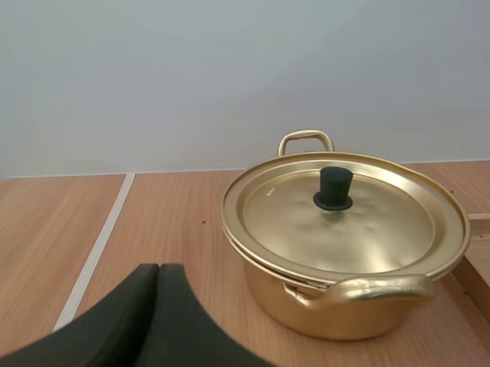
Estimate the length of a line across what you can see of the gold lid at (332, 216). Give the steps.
Physical span ≈ 16.8 cm
Edge pixels: (239, 177), (452, 267)
Span in the image = √((452 − 239)² + (267 − 177)²) = 231 px
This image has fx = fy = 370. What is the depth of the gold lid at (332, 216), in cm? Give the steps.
Distance = focal length × physical span ÷ span in the image = 370 × 16.8 ÷ 231 = 26.9 cm
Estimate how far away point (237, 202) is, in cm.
29.3
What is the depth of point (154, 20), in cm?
40.7
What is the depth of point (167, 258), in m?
0.350
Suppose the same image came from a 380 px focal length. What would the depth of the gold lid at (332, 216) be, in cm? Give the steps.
Distance = focal length × physical span ÷ span in the image = 380 × 16.8 ÷ 231 = 27.6 cm
